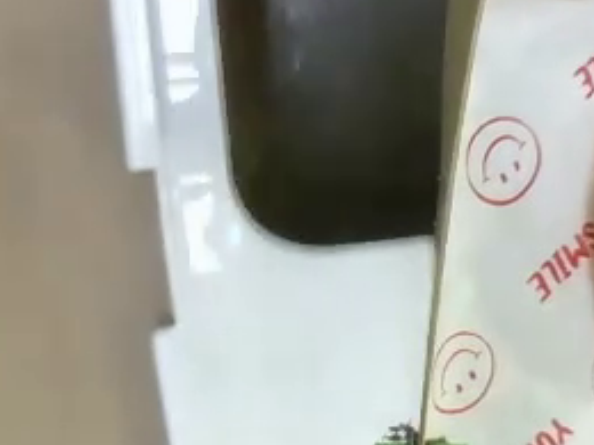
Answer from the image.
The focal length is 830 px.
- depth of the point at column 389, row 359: 53.7cm
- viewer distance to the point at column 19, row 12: 47.8cm
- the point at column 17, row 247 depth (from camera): 50.5cm
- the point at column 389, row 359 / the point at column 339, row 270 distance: 7.1cm
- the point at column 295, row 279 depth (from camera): 51.9cm
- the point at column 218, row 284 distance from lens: 51.2cm
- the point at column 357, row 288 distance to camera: 52.5cm
